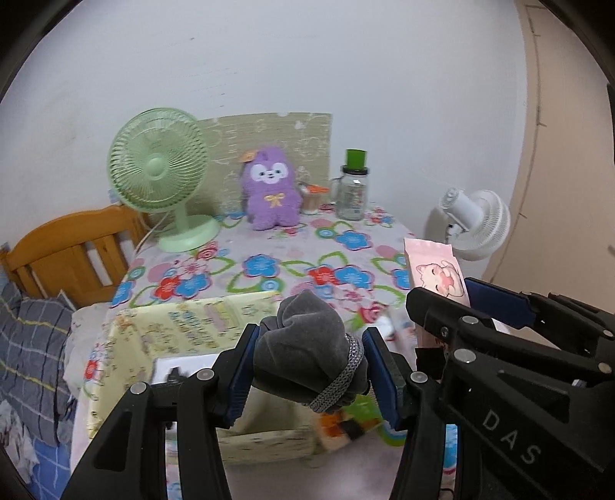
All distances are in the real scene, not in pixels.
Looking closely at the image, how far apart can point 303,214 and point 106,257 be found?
66.3cm

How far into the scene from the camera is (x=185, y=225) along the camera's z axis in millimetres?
516

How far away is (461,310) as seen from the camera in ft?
0.28

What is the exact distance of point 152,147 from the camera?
314 millimetres

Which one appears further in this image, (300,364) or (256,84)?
(256,84)

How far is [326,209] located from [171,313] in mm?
541

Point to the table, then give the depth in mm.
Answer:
(269, 265), 445 mm

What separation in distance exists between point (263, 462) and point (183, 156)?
1.572 feet

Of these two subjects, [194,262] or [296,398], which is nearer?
[296,398]

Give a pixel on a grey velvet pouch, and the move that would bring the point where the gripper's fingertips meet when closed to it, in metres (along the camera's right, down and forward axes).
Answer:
[311,346], offset (0.001, -0.005, -0.043)

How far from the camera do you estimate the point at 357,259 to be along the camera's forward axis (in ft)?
1.54

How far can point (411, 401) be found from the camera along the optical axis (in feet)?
0.21

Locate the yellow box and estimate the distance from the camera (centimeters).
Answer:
(185, 331), 23.5 centimeters

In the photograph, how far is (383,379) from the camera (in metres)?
0.08

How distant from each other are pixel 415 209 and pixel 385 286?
564mm

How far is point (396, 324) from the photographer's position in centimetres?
29.8

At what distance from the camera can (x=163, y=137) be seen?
0.32 meters

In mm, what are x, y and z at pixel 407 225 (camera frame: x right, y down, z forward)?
(381, -168, 860)

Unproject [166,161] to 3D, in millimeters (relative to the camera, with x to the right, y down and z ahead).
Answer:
(-259, -194, 337)

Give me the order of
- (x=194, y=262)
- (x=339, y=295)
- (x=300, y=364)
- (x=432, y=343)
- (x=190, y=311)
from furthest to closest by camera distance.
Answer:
1. (x=194, y=262)
2. (x=339, y=295)
3. (x=190, y=311)
4. (x=432, y=343)
5. (x=300, y=364)
